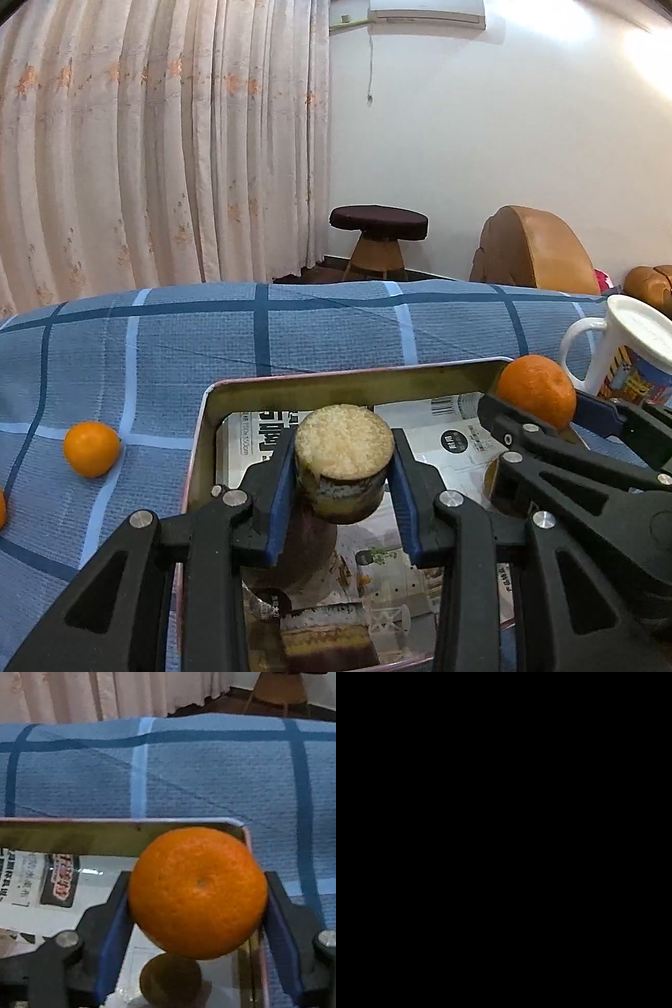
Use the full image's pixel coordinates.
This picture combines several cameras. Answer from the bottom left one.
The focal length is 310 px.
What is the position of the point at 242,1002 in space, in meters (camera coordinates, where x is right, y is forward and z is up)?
(0.033, 0.131, -0.079)

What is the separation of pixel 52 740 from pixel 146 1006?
195 mm

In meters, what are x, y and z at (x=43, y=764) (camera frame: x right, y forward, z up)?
(-0.094, 0.215, 0.053)

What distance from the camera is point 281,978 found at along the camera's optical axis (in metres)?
0.081

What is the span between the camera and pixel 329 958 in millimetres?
69

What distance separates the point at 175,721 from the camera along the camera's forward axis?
0.697ft

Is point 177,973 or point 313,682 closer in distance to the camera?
point 177,973

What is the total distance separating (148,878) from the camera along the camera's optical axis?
0.098m

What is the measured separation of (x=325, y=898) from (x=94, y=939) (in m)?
0.141

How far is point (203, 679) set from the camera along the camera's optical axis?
1961 mm

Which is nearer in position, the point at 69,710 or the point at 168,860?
the point at 168,860

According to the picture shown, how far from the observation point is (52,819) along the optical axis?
17.0 centimetres

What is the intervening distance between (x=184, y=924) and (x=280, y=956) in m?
0.031

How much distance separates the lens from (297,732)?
190mm

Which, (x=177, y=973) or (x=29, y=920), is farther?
(x=29, y=920)

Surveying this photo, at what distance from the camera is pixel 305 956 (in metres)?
0.073

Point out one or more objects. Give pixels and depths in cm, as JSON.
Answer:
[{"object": "mandarin", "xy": [198, 893], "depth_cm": 9.3}, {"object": "small brown round fruit", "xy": [171, 979], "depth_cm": 12.5}]
